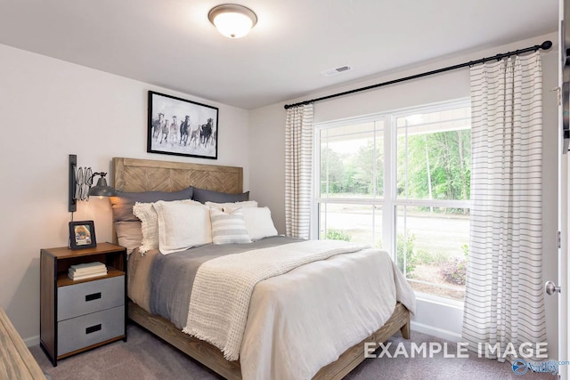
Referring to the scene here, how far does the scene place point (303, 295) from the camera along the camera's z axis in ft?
5.62

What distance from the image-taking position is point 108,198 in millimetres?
2992

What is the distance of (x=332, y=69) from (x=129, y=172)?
225 cm

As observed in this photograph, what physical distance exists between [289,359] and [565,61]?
161cm

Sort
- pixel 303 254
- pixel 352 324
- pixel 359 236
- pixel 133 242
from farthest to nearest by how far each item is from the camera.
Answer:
pixel 359 236
pixel 133 242
pixel 303 254
pixel 352 324

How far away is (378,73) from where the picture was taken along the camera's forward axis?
3014 mm

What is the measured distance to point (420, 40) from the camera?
235 cm

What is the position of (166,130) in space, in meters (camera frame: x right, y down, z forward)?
(-1.33, -0.67, 3.40)

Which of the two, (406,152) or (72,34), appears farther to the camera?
(406,152)

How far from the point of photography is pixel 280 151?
13.1 ft

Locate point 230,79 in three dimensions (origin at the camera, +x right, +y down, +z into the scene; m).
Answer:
(-0.57, -1.15, 3.16)

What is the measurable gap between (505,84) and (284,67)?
181 centimetres

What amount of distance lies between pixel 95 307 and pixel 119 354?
0.41 m

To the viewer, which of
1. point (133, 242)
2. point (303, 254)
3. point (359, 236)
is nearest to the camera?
point (303, 254)

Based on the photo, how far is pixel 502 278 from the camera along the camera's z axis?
233 centimetres

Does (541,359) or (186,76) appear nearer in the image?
(541,359)

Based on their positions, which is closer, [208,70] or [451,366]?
[451,366]

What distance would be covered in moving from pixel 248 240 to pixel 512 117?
241 cm

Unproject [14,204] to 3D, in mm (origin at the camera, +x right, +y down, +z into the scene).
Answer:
(-2184, 115, 2461)

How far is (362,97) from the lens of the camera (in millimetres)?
3252

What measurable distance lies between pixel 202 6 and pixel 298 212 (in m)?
2.33

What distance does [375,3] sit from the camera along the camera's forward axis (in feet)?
6.14

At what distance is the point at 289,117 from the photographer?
379 centimetres
